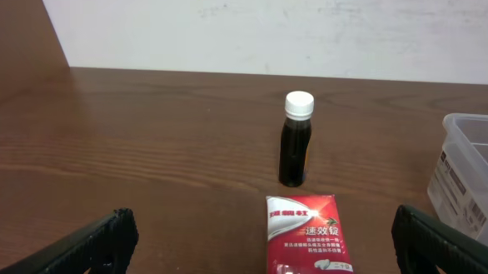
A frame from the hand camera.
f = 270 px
> Which half of the photo would you search to find the container located at 475,186, left or right? Format: JSON
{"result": "right"}
> Would a small pan to the left move the container located at 475,186 closer to the edge of the picture? Format: JSON
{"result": "yes"}
